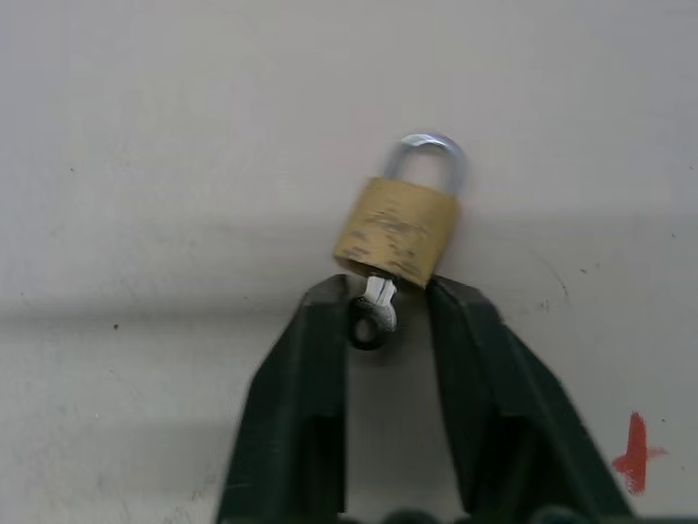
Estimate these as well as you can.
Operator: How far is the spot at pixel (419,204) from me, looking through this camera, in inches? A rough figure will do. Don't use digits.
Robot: four inches
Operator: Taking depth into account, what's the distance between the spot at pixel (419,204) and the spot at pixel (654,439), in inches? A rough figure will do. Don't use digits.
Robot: three inches
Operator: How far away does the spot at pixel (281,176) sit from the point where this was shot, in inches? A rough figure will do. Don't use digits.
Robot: four inches
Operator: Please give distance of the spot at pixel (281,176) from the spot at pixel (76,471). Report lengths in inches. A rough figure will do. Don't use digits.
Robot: three inches
